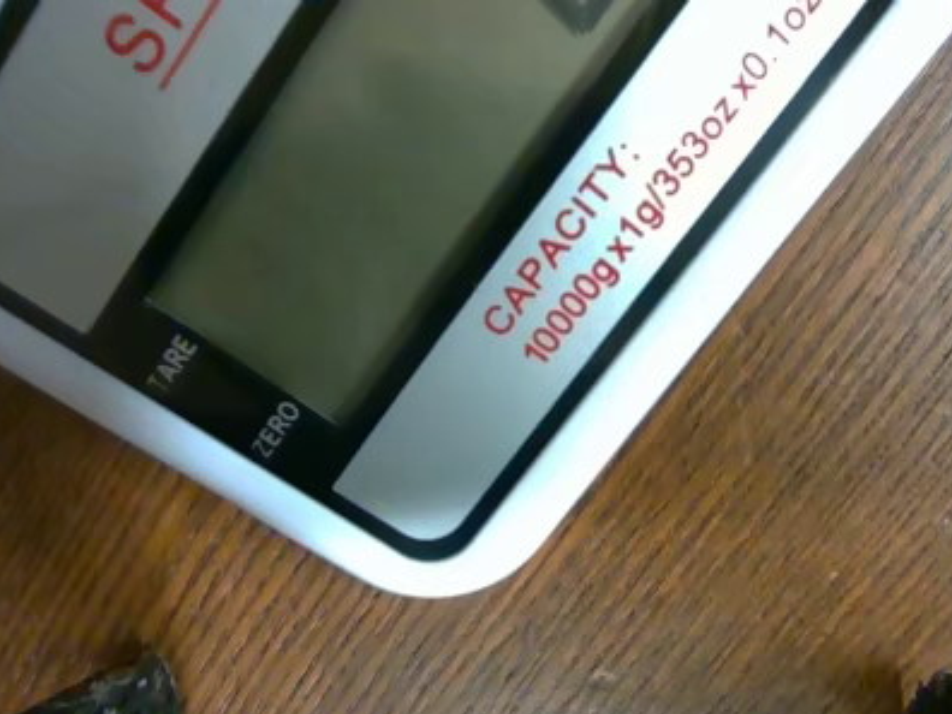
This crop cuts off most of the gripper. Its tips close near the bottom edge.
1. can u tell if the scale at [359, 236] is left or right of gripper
It's left for the scale at [359, 236].
